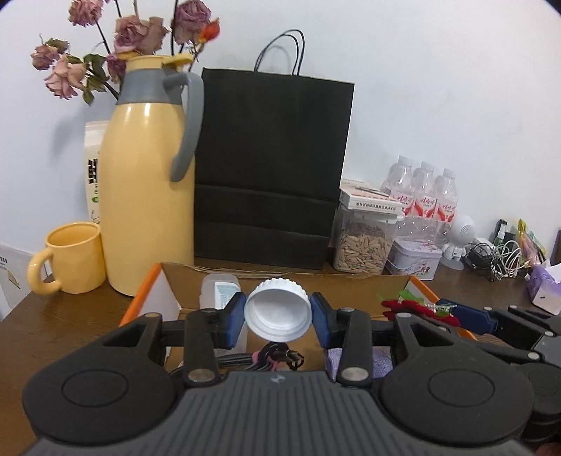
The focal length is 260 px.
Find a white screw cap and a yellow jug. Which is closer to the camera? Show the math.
White screw cap: at (277, 310), depth ≈ 14.6 cm
Yellow jug: at (151, 182), depth ≈ 27.1 cm
Compare the depths: 14.6 < 27.1
Closer: white screw cap
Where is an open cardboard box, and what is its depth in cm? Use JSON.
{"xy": [345, 287], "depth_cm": 31.5}
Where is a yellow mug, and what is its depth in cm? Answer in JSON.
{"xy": [71, 257], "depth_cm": 26.7}
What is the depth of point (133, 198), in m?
0.27
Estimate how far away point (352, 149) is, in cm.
51.0
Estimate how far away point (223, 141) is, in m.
0.40
